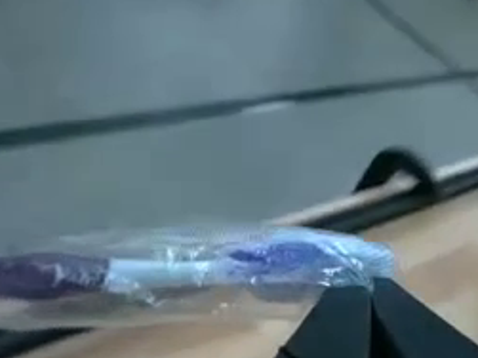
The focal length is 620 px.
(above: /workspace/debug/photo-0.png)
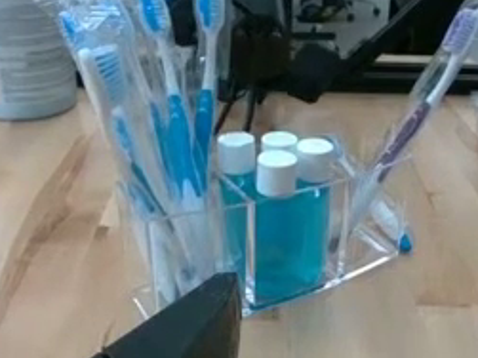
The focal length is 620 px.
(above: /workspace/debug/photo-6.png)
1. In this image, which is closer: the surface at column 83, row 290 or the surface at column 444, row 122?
surface at column 83, row 290
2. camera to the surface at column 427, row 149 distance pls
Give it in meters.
0.60
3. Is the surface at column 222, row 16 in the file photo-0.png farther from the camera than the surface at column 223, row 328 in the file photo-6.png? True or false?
True
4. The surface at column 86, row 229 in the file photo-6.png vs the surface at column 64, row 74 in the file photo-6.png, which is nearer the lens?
surface at column 86, row 229 in the file photo-6.png
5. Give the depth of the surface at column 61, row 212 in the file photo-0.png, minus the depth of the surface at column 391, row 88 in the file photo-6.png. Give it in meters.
0.91
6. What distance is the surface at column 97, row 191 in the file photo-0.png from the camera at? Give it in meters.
1.79
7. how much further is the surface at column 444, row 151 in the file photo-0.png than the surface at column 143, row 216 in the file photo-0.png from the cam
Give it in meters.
0.72
